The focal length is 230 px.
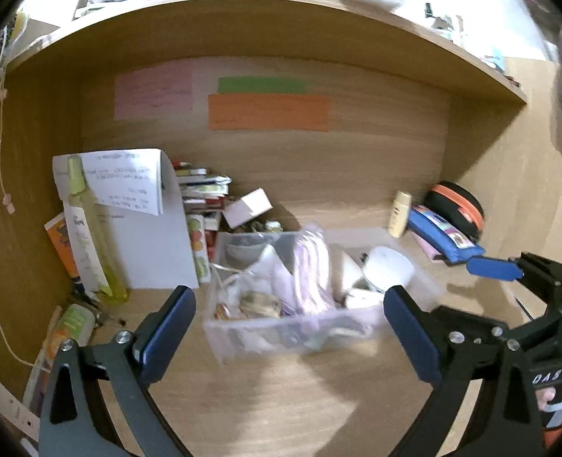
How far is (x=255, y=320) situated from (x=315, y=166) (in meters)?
0.307

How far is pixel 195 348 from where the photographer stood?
236mm

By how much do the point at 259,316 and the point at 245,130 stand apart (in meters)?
0.289

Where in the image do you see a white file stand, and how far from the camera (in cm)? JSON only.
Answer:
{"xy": [152, 250], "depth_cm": 29.1}

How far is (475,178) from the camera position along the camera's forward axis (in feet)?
1.177

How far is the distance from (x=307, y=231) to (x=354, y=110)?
0.272 metres

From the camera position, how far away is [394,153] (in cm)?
42.7

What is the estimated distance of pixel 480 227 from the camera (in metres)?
0.339

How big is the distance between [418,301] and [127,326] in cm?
36.5

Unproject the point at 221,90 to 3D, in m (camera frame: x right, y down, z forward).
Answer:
(-0.098, -0.222, 0.322)

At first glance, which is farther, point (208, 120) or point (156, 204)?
point (208, 120)

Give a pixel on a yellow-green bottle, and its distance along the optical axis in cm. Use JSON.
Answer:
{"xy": [88, 227], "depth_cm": 21.7}

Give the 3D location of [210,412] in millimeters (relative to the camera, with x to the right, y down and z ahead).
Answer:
(-70, 178, 167)

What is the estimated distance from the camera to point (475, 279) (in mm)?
326

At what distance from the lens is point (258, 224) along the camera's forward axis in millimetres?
370

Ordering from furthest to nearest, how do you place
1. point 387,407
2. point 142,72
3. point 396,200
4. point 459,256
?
point 396,200 > point 459,256 > point 142,72 > point 387,407

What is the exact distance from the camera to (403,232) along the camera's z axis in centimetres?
49.1

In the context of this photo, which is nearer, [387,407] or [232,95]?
[387,407]

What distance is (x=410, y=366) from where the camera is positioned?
0.205 metres
